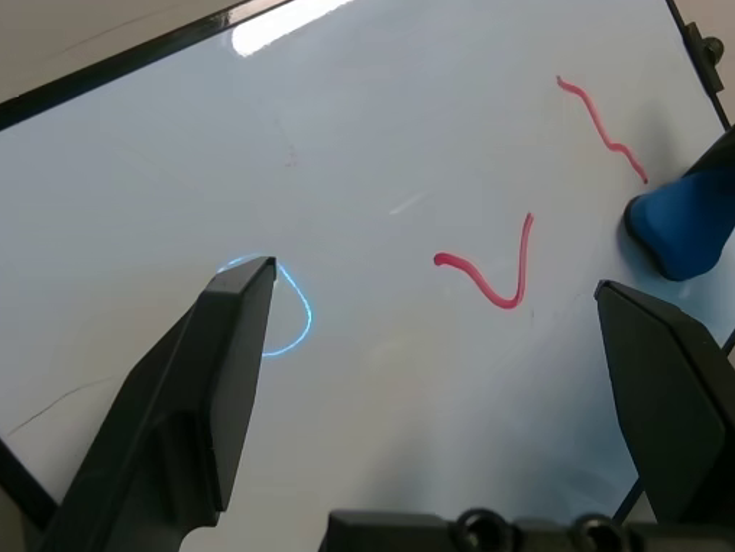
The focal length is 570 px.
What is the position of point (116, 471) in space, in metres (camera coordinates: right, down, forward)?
(-0.030, 0.023, 0.069)

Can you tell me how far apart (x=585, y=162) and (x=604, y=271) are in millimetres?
45

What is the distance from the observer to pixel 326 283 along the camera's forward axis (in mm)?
165

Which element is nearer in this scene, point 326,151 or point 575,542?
point 575,542

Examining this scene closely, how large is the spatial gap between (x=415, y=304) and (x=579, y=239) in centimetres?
8.3

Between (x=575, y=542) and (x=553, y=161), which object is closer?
(x=575, y=542)

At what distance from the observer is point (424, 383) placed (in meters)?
0.18

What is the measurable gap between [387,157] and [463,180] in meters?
0.03

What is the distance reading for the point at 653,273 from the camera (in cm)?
24.3

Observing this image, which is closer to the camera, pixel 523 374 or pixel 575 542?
pixel 575 542

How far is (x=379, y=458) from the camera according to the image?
0.553 ft

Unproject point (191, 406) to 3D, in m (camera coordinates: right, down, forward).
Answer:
(-0.024, 0.018, 0.078)

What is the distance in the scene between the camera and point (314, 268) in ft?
0.54

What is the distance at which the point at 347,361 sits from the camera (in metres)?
0.17

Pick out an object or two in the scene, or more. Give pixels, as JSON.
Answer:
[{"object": "whiteboard", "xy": [404, 99]}]

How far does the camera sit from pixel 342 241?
170mm

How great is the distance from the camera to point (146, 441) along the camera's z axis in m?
0.07

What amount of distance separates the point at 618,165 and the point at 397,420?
5.88 inches
